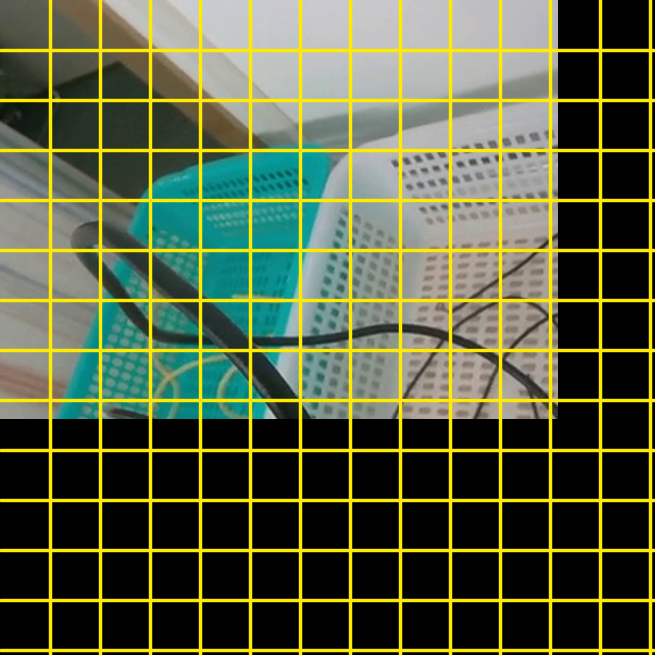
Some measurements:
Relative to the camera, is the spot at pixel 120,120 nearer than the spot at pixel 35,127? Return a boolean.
true
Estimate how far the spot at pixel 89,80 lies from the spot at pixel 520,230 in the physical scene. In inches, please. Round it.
139 inches
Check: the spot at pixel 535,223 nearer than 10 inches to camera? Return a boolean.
false
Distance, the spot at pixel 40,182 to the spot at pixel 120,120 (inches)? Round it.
96 inches
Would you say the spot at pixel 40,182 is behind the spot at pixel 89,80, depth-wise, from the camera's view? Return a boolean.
false
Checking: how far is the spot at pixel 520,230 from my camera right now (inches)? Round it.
19 inches
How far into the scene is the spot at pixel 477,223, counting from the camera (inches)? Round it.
20 inches
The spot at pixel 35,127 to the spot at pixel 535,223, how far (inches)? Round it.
151 inches
